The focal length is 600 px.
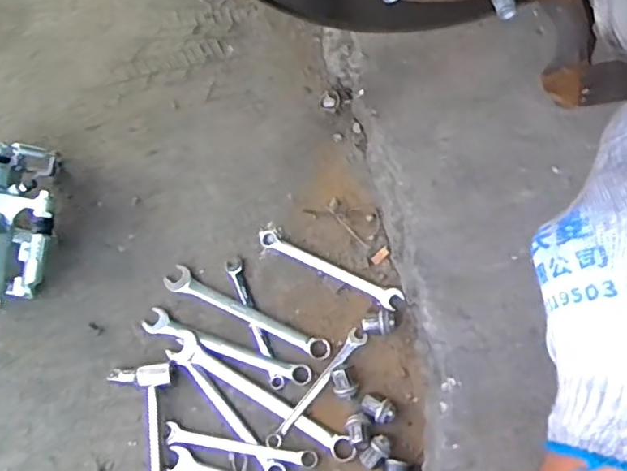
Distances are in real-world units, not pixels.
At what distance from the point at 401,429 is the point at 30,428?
413 millimetres

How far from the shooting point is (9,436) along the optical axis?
0.656m

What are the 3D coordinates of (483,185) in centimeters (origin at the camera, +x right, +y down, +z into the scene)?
(18.3, -5.4, 65.2)

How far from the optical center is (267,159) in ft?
2.421

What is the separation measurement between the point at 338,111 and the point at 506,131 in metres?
0.201

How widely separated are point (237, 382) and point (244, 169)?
0.254 metres

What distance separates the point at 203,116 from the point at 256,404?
1.159 ft

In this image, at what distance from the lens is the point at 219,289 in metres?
0.687

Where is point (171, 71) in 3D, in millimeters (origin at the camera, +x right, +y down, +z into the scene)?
(-180, -208, 766)

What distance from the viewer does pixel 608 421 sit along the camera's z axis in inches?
8.51

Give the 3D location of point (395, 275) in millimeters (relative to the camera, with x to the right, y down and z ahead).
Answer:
(93, 45, 680)

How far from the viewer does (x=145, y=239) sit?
703 mm

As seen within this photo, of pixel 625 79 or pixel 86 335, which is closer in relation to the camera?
pixel 625 79

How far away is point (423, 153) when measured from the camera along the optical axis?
0.672m

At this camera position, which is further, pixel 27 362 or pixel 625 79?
pixel 27 362

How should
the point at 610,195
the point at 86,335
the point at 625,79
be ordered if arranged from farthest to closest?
the point at 86,335 > the point at 625,79 > the point at 610,195

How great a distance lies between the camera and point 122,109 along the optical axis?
755mm

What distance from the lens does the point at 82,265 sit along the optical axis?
0.685 meters

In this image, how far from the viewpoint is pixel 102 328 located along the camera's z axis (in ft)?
2.206

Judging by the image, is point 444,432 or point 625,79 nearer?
point 625,79

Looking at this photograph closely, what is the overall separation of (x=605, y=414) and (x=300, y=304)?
0.480 meters

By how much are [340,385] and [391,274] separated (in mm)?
137

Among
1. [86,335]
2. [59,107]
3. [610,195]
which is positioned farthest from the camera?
[59,107]
